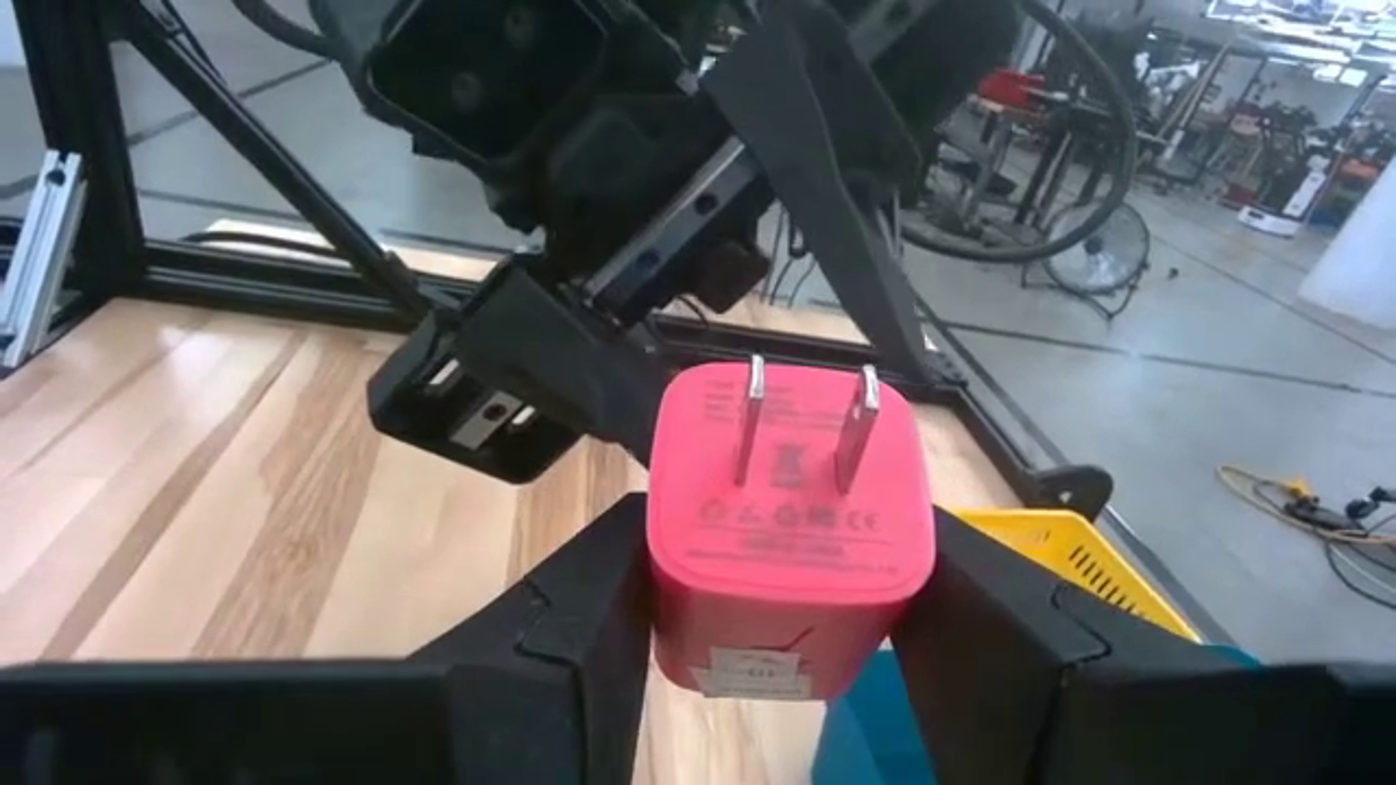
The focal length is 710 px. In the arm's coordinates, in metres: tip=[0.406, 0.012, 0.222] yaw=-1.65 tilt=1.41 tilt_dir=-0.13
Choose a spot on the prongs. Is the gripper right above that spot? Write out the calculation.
Prongs: pixel (851, 439)
Going straight down, the gripper lands at: (769, 520)
Offset right in the image ≈ 0.001 m
Offset up in the image ≈ -0.013 m, after correcting for the viewing angle (in raw pixels, the point is above the landing spot)
Image right, in the arm's axes = (cos(yaw), sin(yaw)) = (cos(-1.65), sin(-1.65)) = (-0.079, -0.997)
Image up, in the arm's axes = (-sin(yaw), cos(yaw)) = (0.997, -0.079)
Move = offset right * image right + offset up * image up = 0.001 * (-0.079, -0.997) + (-0.013) * (0.997, -0.079) = (-0.013, 0.000) m
Target = tip + move = (0.406, 0.012) + (-0.013, 0.000) = (0.393, 0.012) m
Distance to move = sqrt((-0.013)^2 + 0.000^2) = 0.013 m
Lined up (within 0.02 m)? 0.013 < 0.02, so yes
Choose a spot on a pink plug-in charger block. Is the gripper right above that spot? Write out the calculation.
Pink plug-in charger block: pixel (790, 520)
Going straight down, the gripper lands at: (769, 520)
Offset right in the image ≈ -0.003 m
Offset up in the image ≈ -0.019 m
Image right, in the arm's axes = (cos(yaw), sin(yaw)) = (cos(-1.65), sin(-1.65)) = (-0.079, -0.997)
Image up, in the arm's axes = (-sin(yaw), cos(yaw)) = (0.997, -0.079)
Move = offset right * image right + offset up * image up = -0.003 * (-0.079, -0.997) + (-0.019) * (0.997, -0.079) = (-0.019, 0.004) m
Target = tip + move = (0.406, 0.012) + (-0.019, 0.004) = (0.387, 0.016) m
Distance to move = sqrt((-0.019)^2 + 0.004^2) = 0.019 m
Lined up (within 0.02 m)? 0.019 < 0.02, so yes
